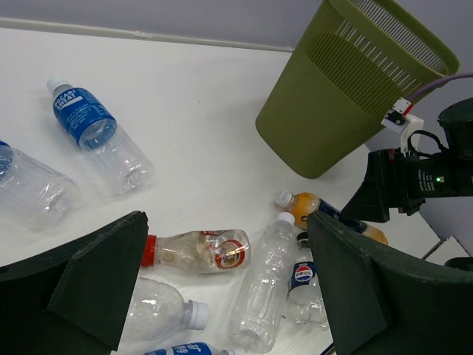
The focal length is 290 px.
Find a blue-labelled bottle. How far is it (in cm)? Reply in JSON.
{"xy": [119, 160], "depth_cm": 42.9}
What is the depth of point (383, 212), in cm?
40.8
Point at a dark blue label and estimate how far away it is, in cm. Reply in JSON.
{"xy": [76, 107], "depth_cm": 39.7}
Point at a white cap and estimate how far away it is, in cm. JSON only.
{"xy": [199, 318], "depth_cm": 33.5}
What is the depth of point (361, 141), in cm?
52.3
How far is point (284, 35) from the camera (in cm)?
93.3
